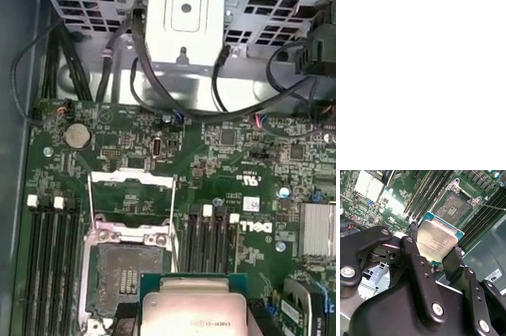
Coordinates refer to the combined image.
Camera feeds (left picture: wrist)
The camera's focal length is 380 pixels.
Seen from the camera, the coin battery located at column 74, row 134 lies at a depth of 30.2 centimeters.
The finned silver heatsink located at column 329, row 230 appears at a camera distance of 29.7 centimeters.
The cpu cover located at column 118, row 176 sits 30.4 centimeters from the camera.
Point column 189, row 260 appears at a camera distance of 29.9 centimeters.
